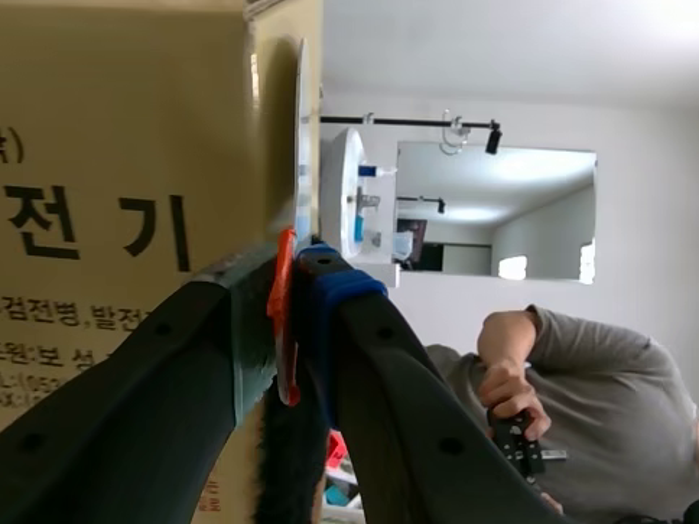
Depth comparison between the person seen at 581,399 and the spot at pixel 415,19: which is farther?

The spot at pixel 415,19

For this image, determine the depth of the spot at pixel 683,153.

238.8 centimetres

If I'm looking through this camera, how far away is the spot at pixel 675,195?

238.6 centimetres

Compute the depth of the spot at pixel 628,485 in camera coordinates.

92.2 centimetres

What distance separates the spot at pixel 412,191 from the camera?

263.0 centimetres

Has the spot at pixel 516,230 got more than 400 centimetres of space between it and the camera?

No

